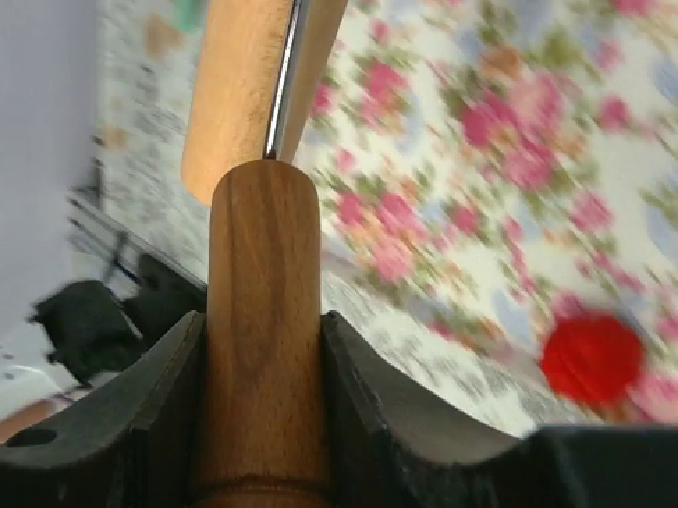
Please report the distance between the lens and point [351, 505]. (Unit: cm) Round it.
about 7 cm
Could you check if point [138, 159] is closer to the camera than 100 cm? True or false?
true
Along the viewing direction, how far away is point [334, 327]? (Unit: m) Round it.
about 0.13 m
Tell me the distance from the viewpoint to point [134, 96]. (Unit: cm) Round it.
about 63 cm
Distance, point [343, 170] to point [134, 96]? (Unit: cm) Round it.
about 32 cm
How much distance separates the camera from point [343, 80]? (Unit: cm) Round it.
about 42 cm
